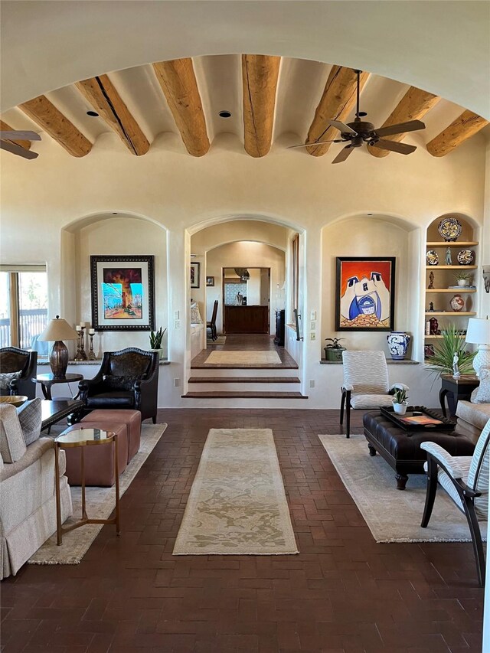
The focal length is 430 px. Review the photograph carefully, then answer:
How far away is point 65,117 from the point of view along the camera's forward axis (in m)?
5.77

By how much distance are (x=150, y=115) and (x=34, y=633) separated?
19.4ft

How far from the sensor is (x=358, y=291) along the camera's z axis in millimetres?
7441

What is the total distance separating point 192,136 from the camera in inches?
232

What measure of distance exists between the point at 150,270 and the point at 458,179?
5.30 meters

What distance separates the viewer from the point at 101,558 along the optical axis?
115 inches

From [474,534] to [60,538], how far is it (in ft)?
9.11

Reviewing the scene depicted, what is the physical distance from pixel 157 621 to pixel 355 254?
636 cm

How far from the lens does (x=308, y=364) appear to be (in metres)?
7.02

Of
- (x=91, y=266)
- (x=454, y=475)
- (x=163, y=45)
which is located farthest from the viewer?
(x=91, y=266)

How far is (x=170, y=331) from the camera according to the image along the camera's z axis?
7023 millimetres

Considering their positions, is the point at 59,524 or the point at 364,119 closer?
the point at 59,524

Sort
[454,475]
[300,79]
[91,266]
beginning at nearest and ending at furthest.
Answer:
1. [454,475]
2. [300,79]
3. [91,266]

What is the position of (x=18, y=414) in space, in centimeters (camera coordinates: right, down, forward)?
(-167, 65, 314)

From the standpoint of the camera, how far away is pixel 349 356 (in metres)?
6.05

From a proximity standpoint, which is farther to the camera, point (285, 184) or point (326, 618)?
point (285, 184)

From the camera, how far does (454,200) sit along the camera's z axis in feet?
22.6

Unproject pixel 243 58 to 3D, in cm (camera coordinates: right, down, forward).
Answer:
(-2, -260, 414)

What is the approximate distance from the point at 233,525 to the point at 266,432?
8.04 ft

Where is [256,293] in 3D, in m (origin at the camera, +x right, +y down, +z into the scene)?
(0.45, -1.26, 16.31)

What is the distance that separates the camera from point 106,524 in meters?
3.23

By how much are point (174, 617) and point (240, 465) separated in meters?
2.23
